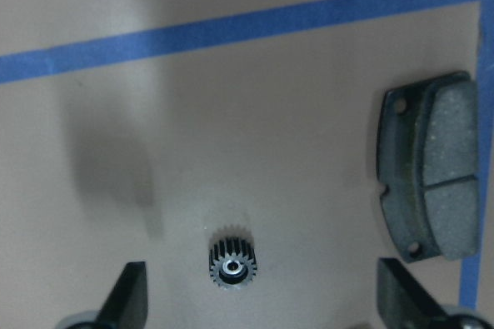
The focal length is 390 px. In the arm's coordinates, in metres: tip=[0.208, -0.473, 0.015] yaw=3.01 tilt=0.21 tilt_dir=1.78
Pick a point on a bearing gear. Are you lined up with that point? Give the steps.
Bearing gear: pixel (232, 256)
Going straight down, the gripper lands at: (253, 243)
Offset right in the image ≈ -0.010 m
Offset up in the image ≈ -0.001 m
Image right, in the arm's axes = (cos(yaw), sin(yaw)) = (cos(3.01), sin(3.01)) = (-0.991, 0.131)
Image up, in the arm's axes = (-sin(yaw), cos(yaw)) = (-0.131, -0.991)
Move = offset right * image right + offset up * image up = -0.010 * (-0.991, 0.131) + (-0.001) * (-0.131, -0.991) = (0.010, 0.000) m
New position = tip + move = (0.208, -0.473) + (0.010, 0.000) = (0.218, -0.473) m
Distance to move = sqrt(0.010^2 + 0.000^2) = 0.010 m
Lined up (within 0.02 m)? 0.010 < 0.02, so yes
